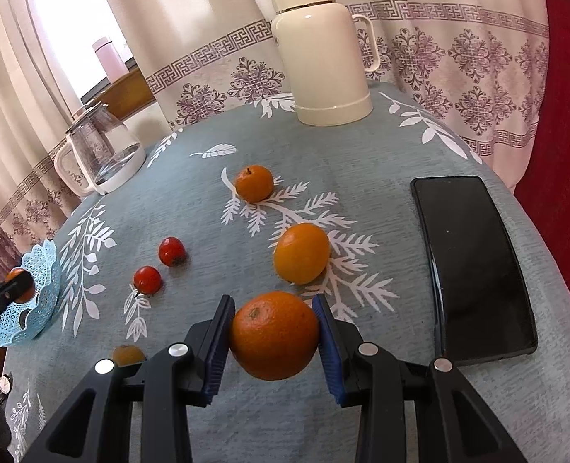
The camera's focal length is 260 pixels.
When you look at this picture and think about how far things are from the camera, which would you say is nearer, the small orange-brown fruit seen at x=127, y=355 or the cream thermos seen at x=323, y=46? Answer: small orange-brown fruit
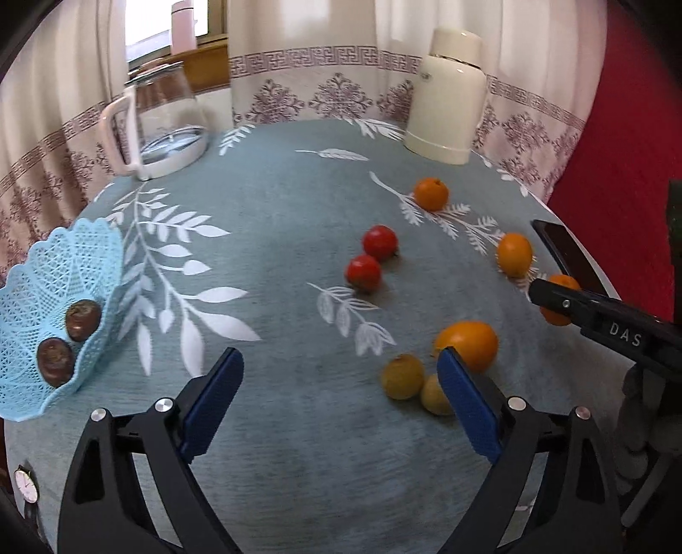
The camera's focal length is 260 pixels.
When you look at this picture and think about how far things are from the camera, which would you say is nearer, point x=206, y=79 or point x=511, y=243? Answer: point x=511, y=243
